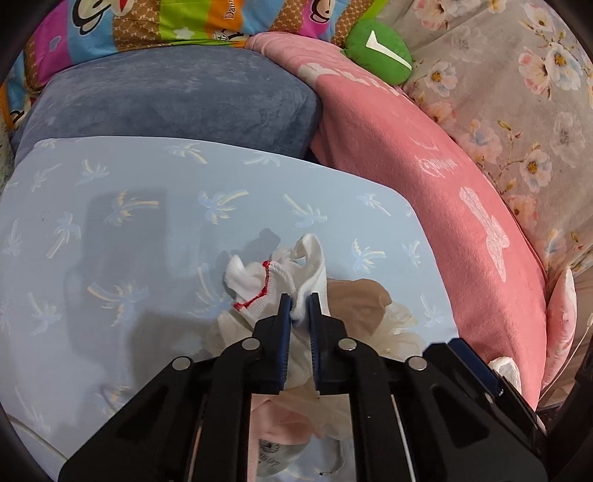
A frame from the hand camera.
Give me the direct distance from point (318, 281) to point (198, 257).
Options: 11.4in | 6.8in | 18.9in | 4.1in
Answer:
4.1in
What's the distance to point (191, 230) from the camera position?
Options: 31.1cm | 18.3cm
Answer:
18.3cm
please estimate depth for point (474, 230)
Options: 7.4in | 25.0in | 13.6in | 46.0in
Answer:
13.6in
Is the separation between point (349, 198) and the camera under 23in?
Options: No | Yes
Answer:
Yes
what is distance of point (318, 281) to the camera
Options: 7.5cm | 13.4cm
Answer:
13.4cm
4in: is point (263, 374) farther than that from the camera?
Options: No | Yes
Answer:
No
